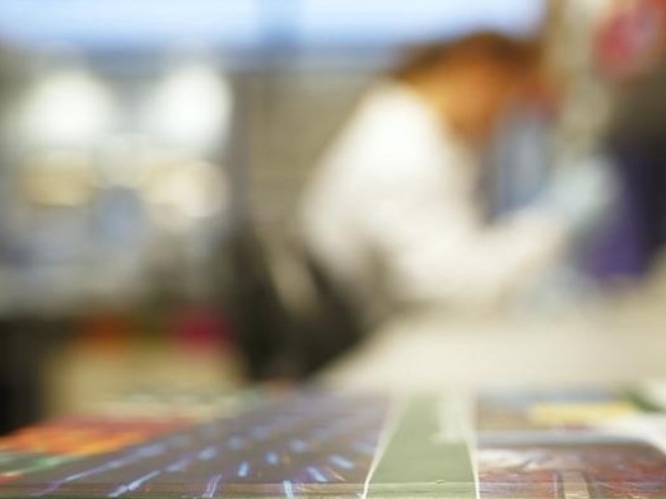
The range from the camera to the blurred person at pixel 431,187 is 377.5 centimetres.
